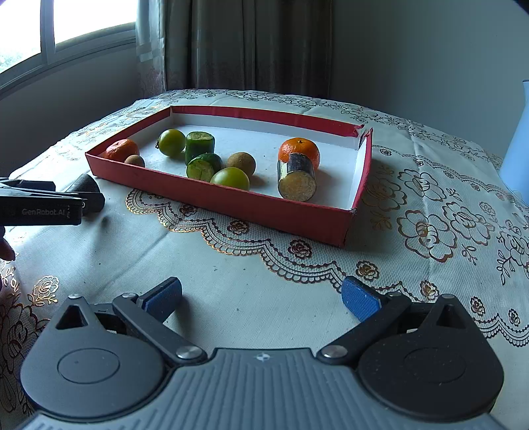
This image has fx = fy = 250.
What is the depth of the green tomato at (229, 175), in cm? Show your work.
Real size ~ 2.9 cm
Edges: (215, 173), (249, 180)
Apparent size = sqrt((249 - 215)**2 + (180 - 173)**2) = 35 px
Distance from the camera = focal length * real size / apparent size = 250 * 2.9 / 35 = 20.7 cm
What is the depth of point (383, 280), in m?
0.157
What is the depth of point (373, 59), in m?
0.887
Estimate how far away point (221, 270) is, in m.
0.167
